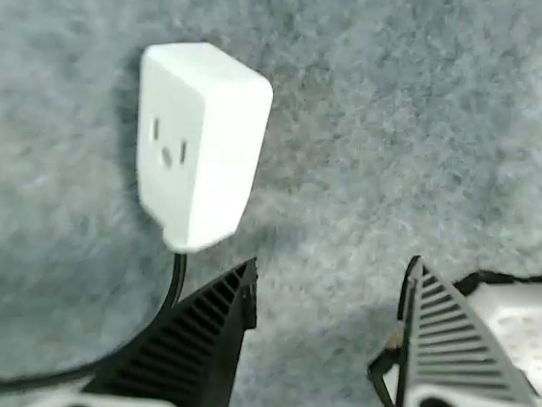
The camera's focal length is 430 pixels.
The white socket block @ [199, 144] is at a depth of 4.2 in.
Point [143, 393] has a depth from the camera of 3.2 in.
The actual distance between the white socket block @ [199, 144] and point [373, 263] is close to 3.6 in.
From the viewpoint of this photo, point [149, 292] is 6.4 in away.
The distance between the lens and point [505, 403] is 2.8 in.
